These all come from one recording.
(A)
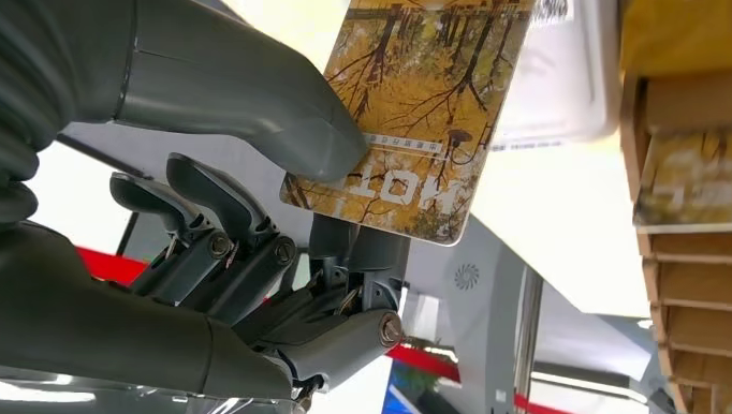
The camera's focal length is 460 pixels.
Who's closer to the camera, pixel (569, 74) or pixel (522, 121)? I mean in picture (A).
pixel (569, 74)
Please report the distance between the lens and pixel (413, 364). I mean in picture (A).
1343mm
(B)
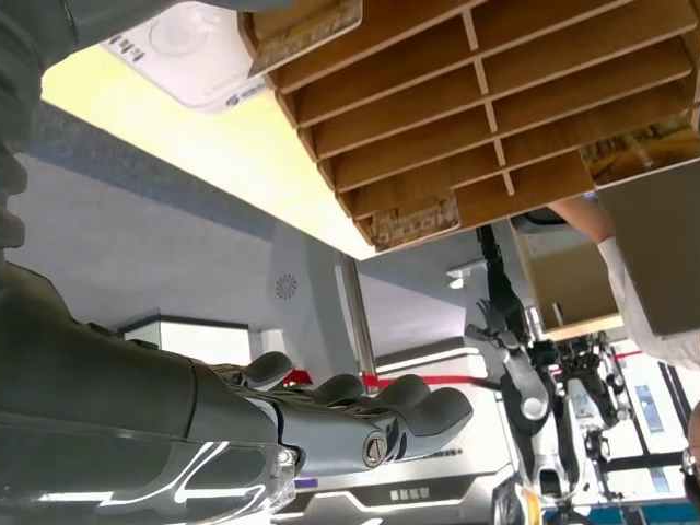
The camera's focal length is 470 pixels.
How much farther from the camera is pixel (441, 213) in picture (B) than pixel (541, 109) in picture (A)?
90mm
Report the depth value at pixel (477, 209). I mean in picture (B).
309mm
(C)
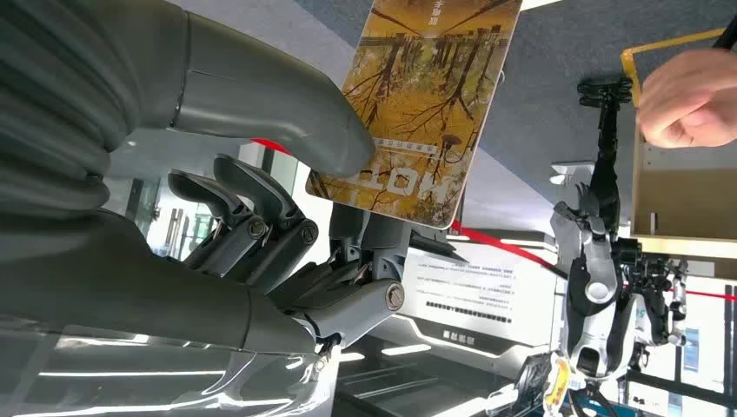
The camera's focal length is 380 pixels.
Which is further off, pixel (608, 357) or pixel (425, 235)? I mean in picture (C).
pixel (608, 357)
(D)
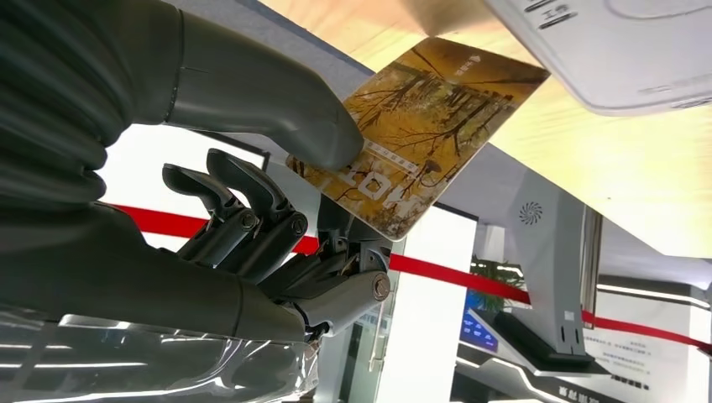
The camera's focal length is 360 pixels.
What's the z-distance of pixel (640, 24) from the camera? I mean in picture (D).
90mm
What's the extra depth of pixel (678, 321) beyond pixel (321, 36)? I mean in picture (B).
132mm
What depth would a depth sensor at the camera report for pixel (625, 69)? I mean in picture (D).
107mm
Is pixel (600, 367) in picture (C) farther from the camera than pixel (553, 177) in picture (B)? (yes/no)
yes
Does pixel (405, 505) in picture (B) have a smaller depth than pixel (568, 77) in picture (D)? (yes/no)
no
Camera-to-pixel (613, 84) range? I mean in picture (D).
116mm
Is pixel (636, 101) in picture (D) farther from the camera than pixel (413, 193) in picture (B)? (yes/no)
no
